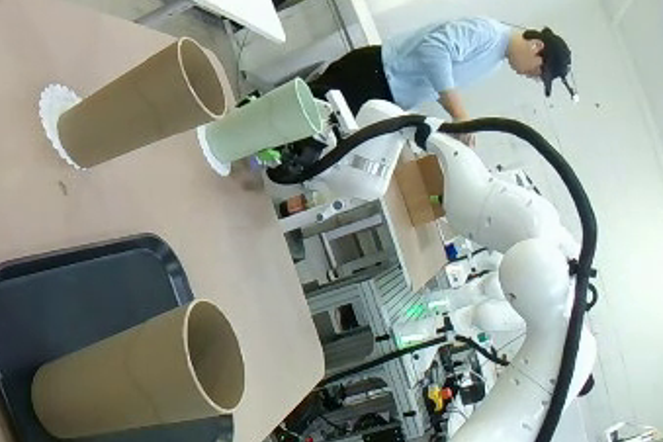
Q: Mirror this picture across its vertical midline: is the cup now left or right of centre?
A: Right
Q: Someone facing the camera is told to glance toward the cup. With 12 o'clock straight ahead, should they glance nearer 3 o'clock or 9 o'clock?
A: 3 o'clock
